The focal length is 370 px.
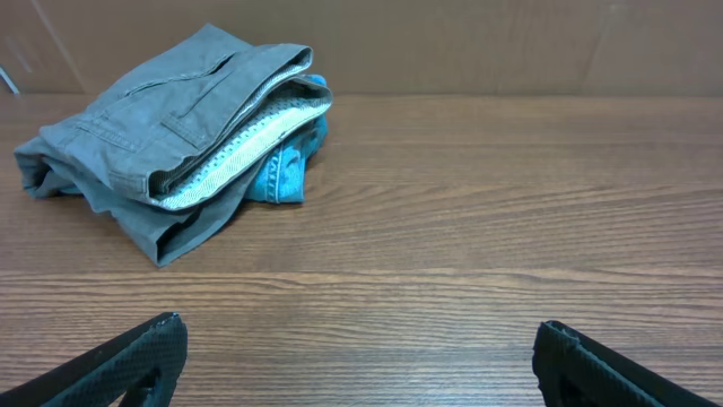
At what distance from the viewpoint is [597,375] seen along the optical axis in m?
0.071

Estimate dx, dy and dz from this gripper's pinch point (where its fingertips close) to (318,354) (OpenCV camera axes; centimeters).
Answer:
(-3.1, 7.1, 16.1)

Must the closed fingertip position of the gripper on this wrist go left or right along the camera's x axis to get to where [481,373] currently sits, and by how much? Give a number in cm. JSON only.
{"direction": "right", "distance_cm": 8.1}

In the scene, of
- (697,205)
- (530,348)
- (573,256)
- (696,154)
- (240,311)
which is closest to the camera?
(530,348)

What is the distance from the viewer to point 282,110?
1.218ft

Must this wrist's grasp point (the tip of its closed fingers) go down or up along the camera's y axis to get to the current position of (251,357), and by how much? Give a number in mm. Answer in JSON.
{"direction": "down", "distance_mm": 73}

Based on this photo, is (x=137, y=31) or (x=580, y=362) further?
(x=137, y=31)

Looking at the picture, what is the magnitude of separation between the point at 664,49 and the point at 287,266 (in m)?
0.677

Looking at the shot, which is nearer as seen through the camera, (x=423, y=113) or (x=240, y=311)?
(x=240, y=311)

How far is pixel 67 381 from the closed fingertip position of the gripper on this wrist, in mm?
60

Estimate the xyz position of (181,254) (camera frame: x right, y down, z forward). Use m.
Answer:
(-0.162, 0.045, 0.326)

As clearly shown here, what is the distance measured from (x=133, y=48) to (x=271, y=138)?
370 mm

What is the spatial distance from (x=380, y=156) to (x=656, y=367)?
326 mm

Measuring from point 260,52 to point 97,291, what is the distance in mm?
258

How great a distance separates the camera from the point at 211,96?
13.62 inches

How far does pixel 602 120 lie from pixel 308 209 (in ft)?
1.534

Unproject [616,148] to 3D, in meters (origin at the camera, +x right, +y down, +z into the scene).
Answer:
(0.337, -0.075, 0.484)

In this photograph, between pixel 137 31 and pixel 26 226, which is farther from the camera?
pixel 137 31

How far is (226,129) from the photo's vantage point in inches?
13.37

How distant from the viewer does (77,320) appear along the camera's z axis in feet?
0.897

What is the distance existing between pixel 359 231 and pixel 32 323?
0.265 metres

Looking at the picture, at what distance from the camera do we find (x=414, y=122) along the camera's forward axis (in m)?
0.532

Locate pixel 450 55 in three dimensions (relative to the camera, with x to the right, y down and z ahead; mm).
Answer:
(137, -234, 574)

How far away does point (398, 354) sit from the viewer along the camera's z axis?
0.844ft

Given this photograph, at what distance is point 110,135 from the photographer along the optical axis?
317 millimetres

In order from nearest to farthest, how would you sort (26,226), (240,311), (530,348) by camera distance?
1. (530,348)
2. (240,311)
3. (26,226)

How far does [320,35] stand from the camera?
548 millimetres
